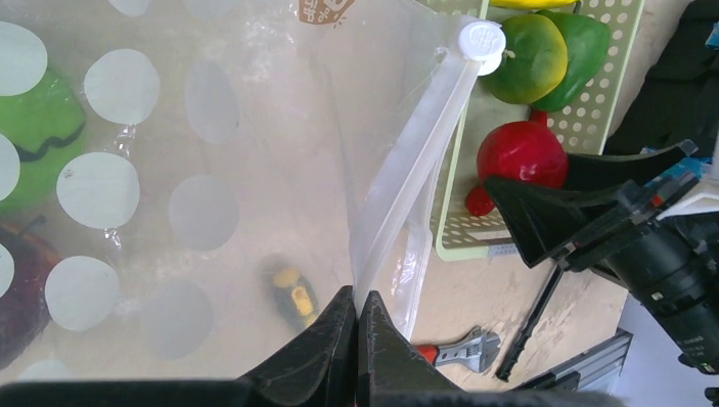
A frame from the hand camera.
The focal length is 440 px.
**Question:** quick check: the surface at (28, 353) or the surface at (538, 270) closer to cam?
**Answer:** the surface at (28, 353)

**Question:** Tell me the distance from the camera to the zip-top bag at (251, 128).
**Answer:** roughly 31.3 cm

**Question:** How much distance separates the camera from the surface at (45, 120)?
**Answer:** roughly 24.8 cm

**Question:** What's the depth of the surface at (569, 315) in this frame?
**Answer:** roughly 67.6 cm

